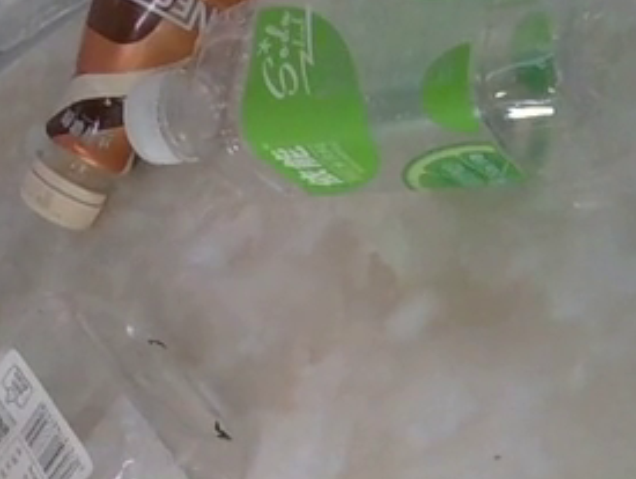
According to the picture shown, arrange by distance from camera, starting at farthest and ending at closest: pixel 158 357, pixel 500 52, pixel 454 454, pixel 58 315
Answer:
pixel 158 357
pixel 58 315
pixel 454 454
pixel 500 52

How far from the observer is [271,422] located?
294 mm

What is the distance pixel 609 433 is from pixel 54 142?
226mm

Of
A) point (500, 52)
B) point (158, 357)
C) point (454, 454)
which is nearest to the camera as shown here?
point (500, 52)

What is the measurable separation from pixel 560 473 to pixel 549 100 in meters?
0.096

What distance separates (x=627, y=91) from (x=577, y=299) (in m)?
0.063

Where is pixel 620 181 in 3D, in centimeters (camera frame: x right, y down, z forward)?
(8.4, -1.6, 26.4)

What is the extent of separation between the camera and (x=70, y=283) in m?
0.368

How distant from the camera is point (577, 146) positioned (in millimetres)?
275

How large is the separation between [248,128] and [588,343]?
4.45 inches

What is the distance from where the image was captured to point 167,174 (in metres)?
0.360

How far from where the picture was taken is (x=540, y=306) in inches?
10.34

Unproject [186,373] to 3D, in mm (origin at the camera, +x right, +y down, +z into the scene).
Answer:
(-47, 48, 320)

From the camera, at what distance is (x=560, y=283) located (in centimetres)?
26.2

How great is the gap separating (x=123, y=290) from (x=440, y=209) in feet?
0.432

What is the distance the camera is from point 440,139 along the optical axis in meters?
0.247

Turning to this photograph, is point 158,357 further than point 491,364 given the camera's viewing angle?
Yes

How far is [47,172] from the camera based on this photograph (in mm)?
349

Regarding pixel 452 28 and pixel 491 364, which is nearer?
pixel 452 28

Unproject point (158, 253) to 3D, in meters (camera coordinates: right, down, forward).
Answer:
(-0.062, 0.006, 0.348)

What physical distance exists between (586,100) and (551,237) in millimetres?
43

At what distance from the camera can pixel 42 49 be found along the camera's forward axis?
17.22 inches

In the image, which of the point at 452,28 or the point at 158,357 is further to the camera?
the point at 158,357
